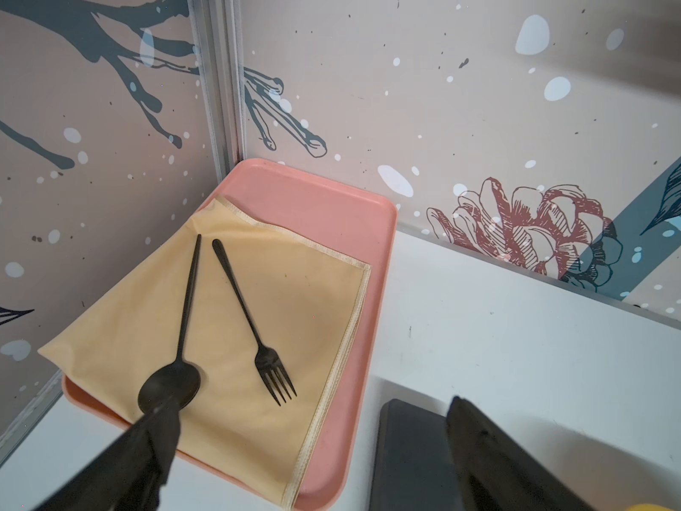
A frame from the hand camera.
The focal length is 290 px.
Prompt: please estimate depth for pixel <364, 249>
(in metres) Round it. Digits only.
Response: 0.40

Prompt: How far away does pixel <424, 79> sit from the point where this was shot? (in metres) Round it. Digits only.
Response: 0.35

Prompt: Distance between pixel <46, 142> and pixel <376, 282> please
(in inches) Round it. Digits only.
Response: 14

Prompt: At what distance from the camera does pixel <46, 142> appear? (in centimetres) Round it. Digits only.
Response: 21

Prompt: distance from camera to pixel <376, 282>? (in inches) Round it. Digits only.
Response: 15

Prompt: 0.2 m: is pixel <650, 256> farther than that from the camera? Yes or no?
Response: Yes.

